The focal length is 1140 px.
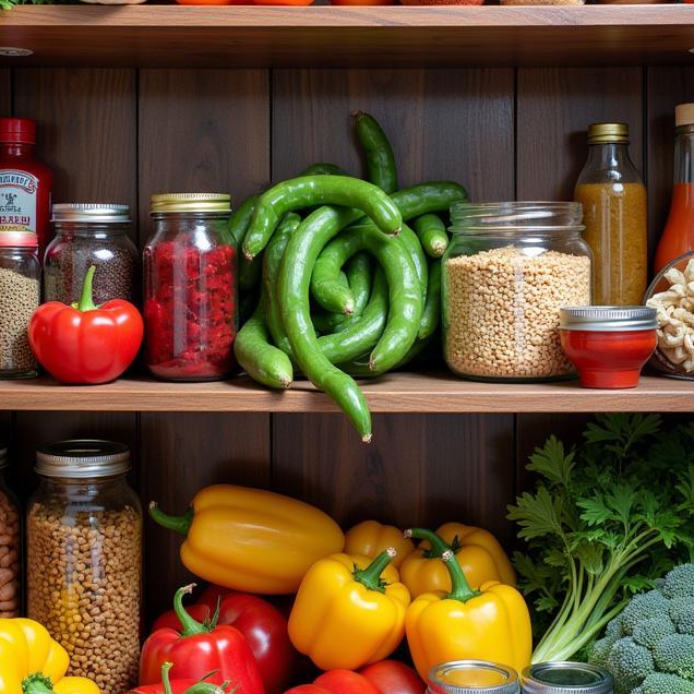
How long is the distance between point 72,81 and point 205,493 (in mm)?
581

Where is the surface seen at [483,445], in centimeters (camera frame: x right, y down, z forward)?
(19, 13, 154)

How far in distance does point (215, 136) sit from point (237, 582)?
586 mm

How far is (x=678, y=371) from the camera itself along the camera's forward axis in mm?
1310

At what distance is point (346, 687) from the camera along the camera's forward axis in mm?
1265

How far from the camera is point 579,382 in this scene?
1292 mm

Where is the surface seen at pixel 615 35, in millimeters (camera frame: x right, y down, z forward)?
(304, -352, 1274)

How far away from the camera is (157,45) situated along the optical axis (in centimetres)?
133

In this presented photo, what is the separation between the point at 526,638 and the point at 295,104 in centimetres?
75

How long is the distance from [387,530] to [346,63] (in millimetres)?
611

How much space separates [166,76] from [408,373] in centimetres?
52

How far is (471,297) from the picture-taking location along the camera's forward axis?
130 centimetres

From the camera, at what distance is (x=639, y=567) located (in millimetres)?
1436

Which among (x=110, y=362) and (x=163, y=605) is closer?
(x=110, y=362)

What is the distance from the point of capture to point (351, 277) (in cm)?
140

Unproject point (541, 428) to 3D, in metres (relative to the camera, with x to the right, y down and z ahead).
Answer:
(0.26, 0.11, 1.53)

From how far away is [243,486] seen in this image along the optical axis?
5.07ft

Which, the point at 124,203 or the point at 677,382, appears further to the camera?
the point at 124,203

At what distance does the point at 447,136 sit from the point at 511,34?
0.91 feet

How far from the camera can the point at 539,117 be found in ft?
4.96
